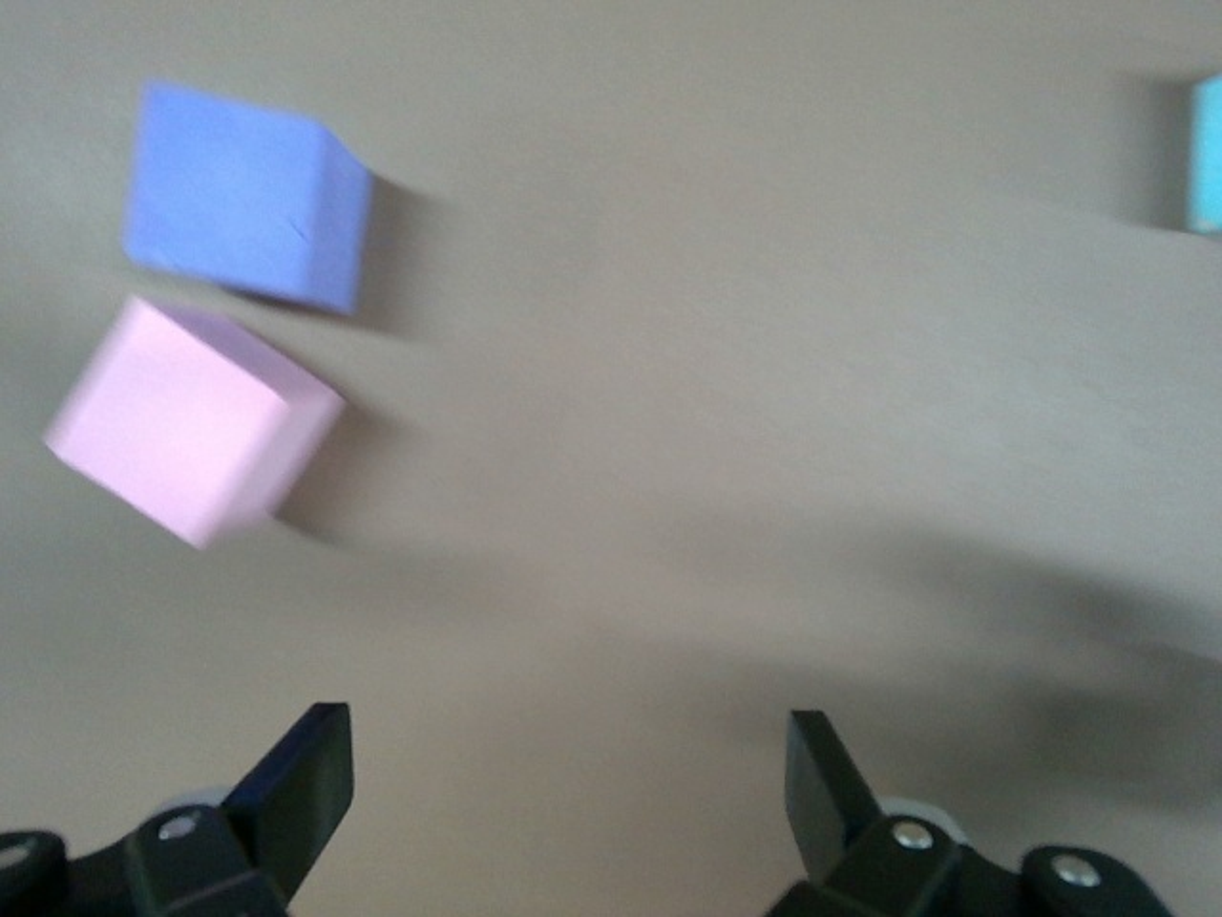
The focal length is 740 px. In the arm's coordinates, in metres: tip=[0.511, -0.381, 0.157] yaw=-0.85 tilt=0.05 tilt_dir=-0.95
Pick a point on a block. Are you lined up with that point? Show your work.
Block: pixel (188, 415)
Spot straight below the gripper: (575, 574)
Gap right in the image ≈ -0.129 m
Gap up in the image ≈ 0.074 m
Image right, in the arm's axes = (cos(yaw), sin(yaw)) = (cos(-0.85), sin(-0.85)) = (0.660, -0.751)
Image up, in the arm's axes = (-sin(yaw), cos(yaw)) = (0.751, 0.660)
Move = gap right * image right + gap up * image up = -0.129 * (0.660, -0.751) + 0.074 * (0.751, 0.660) = (-0.030, 0.146) m
New position = tip + move = (0.511, -0.381) + (-0.030, 0.146) = (0.481, -0.235) m
Length of the move = sqrt((-0.030)^2 + 0.146^2) = 0.149 m
Lined up (within 0.02 m)? 0.149 >= 0.02, so no
